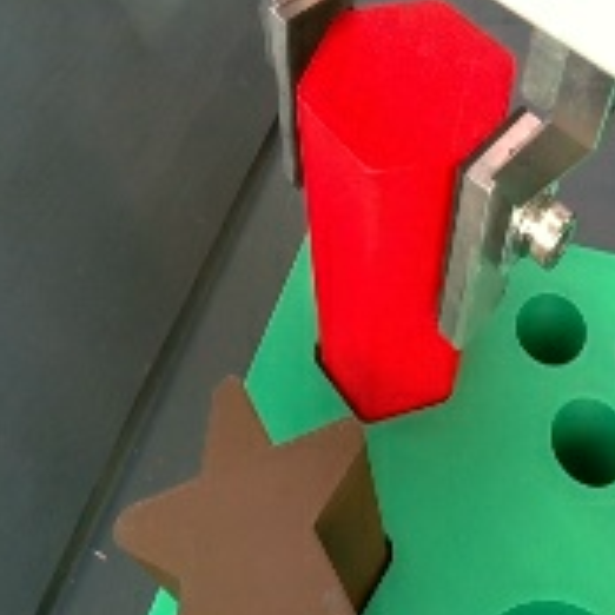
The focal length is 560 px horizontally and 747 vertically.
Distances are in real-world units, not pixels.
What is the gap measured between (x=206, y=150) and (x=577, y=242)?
0.189 meters

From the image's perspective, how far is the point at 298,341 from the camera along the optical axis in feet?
0.638

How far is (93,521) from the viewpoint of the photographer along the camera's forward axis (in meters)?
0.236

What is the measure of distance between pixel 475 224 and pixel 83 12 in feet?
0.770

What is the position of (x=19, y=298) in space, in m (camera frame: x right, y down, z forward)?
(-0.117, -0.002, 0.234)

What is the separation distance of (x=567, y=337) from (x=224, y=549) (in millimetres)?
137

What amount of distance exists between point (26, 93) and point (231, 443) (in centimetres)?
19.1

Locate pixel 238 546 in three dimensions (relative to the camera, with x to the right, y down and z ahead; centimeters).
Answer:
(-1.4, 3.6, 11.0)

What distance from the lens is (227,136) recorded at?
12.07 inches

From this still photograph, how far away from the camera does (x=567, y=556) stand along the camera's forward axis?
5.56 inches

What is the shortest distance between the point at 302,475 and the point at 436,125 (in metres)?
0.063

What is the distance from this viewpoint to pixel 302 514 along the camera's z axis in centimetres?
11.0

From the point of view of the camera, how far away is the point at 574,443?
174mm

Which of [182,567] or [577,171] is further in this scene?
[577,171]

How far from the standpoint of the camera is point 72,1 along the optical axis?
10.72 inches

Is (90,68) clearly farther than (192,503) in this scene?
Yes

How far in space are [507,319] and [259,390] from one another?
85 millimetres

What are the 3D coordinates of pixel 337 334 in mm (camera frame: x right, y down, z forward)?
(9, 6, 158)

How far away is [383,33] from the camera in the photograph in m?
0.135

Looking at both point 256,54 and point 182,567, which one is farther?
point 256,54

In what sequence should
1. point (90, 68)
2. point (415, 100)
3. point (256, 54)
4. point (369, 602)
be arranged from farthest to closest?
point (256, 54) → point (90, 68) → point (369, 602) → point (415, 100)

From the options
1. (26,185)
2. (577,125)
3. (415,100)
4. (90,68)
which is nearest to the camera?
(577,125)

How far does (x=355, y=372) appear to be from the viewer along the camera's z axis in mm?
161
